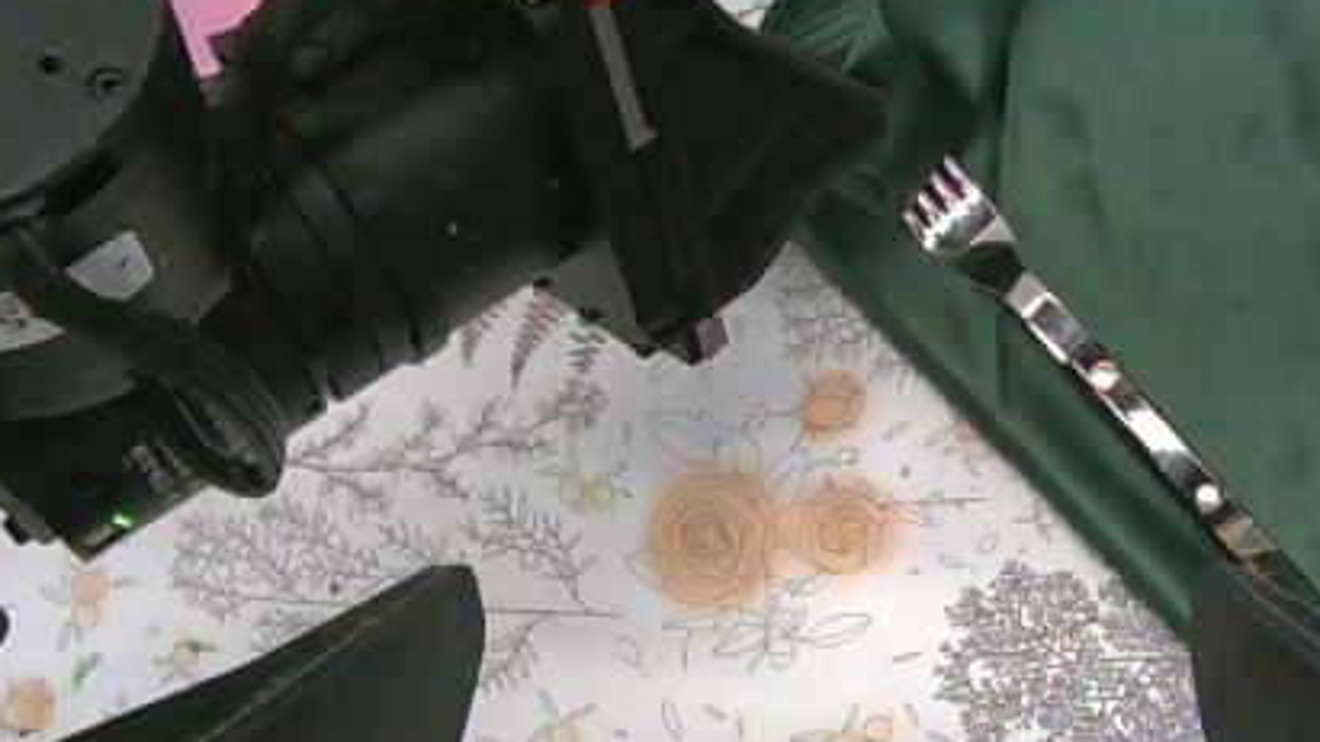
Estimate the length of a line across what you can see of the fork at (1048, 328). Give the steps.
True size ≈ 15.6 cm
Endpoints: (924, 186), (1260, 570)
Size in the image = √((1260 - 924)² + (570 - 186)²) = 510 px
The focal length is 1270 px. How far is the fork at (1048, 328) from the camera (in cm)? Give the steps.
Depth = focal length × true size / size in the image = 1270 × 15.6 / 510 = 38.8 cm
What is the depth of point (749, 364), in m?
0.403
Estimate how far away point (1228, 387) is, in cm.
38.2
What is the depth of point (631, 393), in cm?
40.7
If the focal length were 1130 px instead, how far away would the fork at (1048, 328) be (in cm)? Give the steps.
Depth = focal length × true size / size in the image = 1130 × 15.6 / 510 = 34.6 cm
